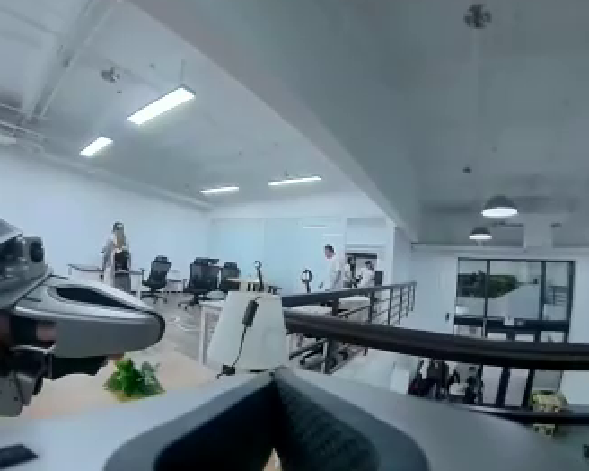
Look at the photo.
| viewer distance to the point at (200, 108) | 12.3 feet |
| lens-to-point at (70, 17) distance | 5.4 feet |
| depth of the point at (480, 45) | 6.7 feet |
| lens-to-point at (257, 317) distance | 2.0 feet |
